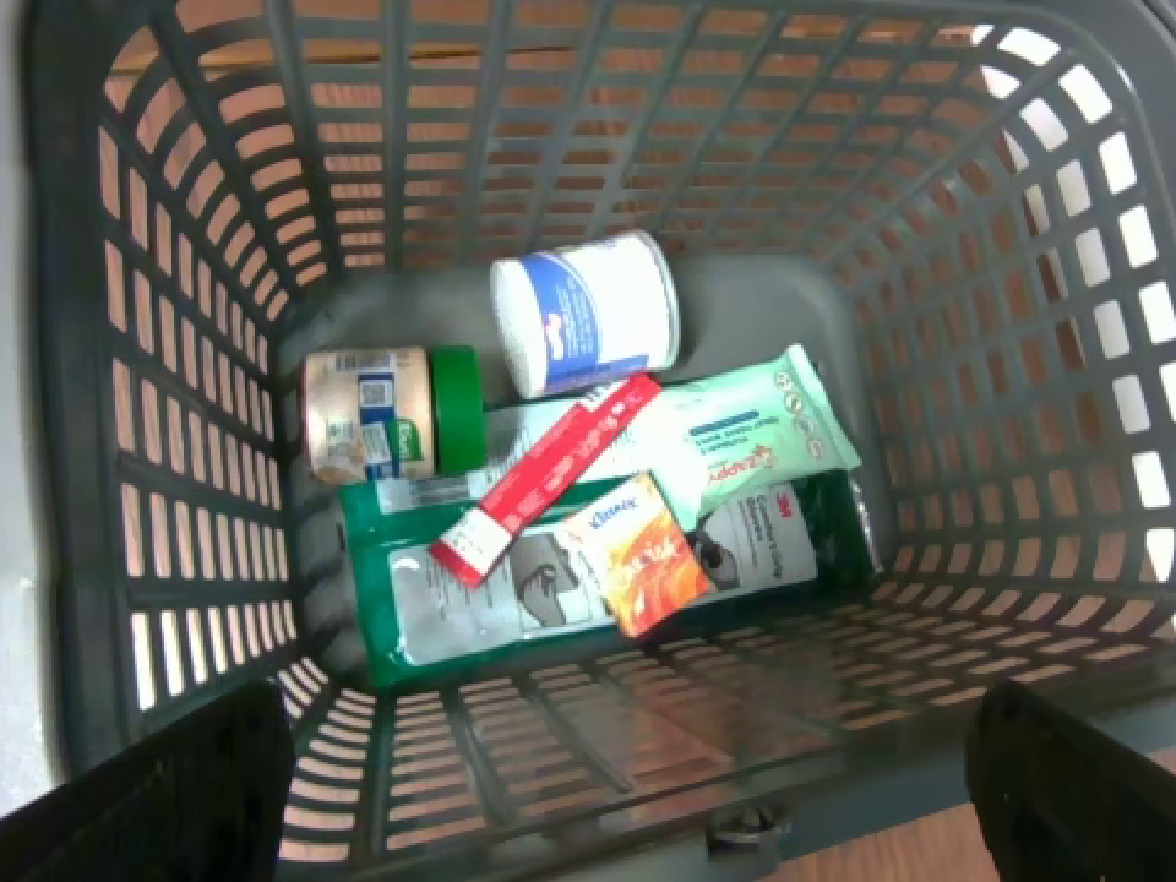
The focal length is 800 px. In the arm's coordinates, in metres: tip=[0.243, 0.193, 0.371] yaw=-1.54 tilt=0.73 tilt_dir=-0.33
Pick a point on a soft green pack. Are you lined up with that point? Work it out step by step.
Soft green pack: at (746, 432)
Where the gripper would land, going straight down: (424, 640)
Gap right in the picture ≈ 0.174 m
Gap up in the picture ≈ 0.120 m
Picture right, in the arm's axes = (cos(yaw), sin(yaw)) = (cos(-1.54), sin(-1.54)) = (0.031, -1.000)
Picture up, in the arm's axes = (-sin(yaw), cos(yaw)) = (1.000, 0.031)
Move = gap right × picture right + gap up × picture up = 0.174 × (0.031, -1.000) + 0.120 × (1.000, 0.031) = (0.125, -0.170) m
New position = tip + move = (0.243, 0.193) + (0.125, -0.170) = (0.368, 0.023) m
Length of the move = √(0.125² + (-0.170)²) = 0.211 m
Lined up (within 0.02 m)? 0.211 ≥ 0.02, so no
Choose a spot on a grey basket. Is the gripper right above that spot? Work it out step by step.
Grey basket: at (946, 184)
Where the gripper would land, going straight down: (424, 640)
Gap right in the picture ≈ 0.251 m
Gap up in the picture ≈ 0.242 m
Picture right, in the arm's axes = (cos(yaw), sin(yaw)) = (cos(-1.54), sin(-1.54)) = (0.031, -1.000)
Picture up, in the arm's axes = (-sin(yaw), cos(yaw)) = (1.000, 0.031)
Move = gap right × picture right + gap up × picture up = 0.251 × (0.031, -1.000) + 0.242 × (1.000, 0.031) = (0.250, -0.243) m
New position = tip + move = (0.243, 0.193) + (0.250, -0.243) = (0.493, -0.050) m
Length of the move = √(0.250² + (-0.243)²) = 0.349 m
Lined up (within 0.02 m)? 0.349 ≥ 0.02, so no
